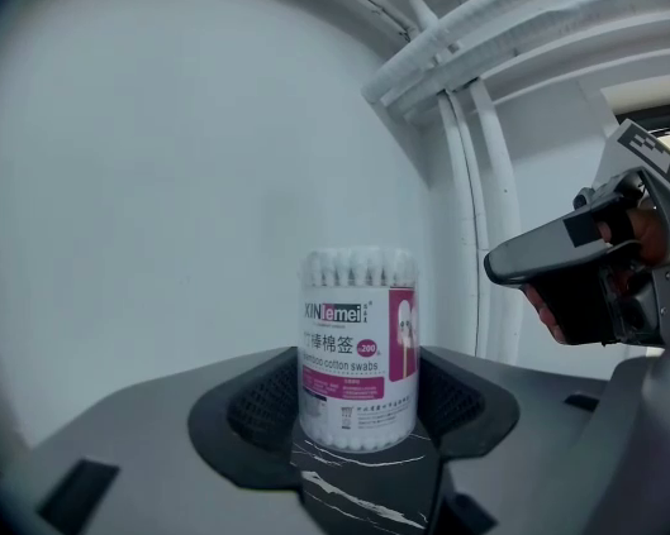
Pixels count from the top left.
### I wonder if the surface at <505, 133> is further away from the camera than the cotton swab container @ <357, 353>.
yes

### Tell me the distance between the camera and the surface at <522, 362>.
~68.1 cm

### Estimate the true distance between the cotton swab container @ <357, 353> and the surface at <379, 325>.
~1.3 cm

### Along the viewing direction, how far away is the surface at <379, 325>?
~6.5 cm

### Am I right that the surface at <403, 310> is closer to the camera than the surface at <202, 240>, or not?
yes

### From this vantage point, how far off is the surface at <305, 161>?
~69.7 cm

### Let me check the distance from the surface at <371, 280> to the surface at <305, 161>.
~77.1 cm

